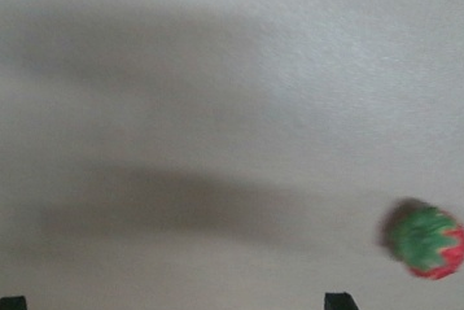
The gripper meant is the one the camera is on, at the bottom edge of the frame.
How far across, left or right, is the small red strawberry at [428, 239] from the jaws?
For the fingers to line up with the small red strawberry at [428, 239], the hand should shift 109 mm to the right.

Could you estimate how far the small red strawberry at [428, 239] is from the camera?
Looking through the camera, the small red strawberry at [428, 239] is about 224 mm away.

